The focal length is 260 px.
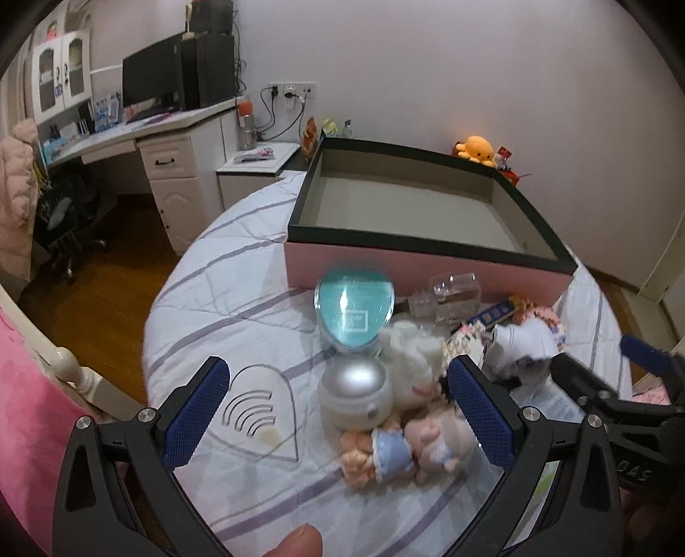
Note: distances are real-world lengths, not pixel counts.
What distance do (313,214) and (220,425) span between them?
225mm

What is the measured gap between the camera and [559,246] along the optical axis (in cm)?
21.0

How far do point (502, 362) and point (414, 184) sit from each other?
0.30m

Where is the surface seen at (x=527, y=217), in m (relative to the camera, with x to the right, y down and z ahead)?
(0.248, -0.084, 0.269)

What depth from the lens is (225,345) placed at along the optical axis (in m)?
0.17

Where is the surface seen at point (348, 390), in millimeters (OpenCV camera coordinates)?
(6, 55, 125)

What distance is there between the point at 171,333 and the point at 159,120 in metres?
1.16

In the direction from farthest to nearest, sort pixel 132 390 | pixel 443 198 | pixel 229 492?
pixel 132 390 → pixel 443 198 → pixel 229 492

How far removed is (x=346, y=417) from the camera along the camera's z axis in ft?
0.40

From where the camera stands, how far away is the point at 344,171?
0.37 meters

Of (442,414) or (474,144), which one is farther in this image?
(474,144)

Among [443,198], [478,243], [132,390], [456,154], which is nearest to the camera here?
[478,243]

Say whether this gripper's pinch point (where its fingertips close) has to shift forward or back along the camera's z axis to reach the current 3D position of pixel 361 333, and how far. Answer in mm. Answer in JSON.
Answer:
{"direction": "forward", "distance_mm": 28}

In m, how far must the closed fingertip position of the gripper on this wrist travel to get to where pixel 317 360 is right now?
0.05

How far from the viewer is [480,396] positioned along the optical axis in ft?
0.25

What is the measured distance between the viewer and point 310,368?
0.17 m

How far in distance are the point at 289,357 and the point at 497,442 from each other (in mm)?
138

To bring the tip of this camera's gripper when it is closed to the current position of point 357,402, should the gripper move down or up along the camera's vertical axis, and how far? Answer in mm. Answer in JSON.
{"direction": "down", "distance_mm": 25}

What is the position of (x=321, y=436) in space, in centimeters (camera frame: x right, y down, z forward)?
(-0.9, 9.0, 13.6)

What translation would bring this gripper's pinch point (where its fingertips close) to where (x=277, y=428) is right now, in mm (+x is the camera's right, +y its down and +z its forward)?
(-35, 52, 7)

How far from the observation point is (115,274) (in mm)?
1130

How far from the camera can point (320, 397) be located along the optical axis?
0.13 meters

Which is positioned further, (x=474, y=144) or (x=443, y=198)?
(x=474, y=144)

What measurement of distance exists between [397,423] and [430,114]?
54.32 inches

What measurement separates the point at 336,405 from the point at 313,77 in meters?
1.40

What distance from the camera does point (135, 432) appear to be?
2.06 inches

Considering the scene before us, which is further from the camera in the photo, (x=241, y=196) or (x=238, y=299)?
(x=241, y=196)
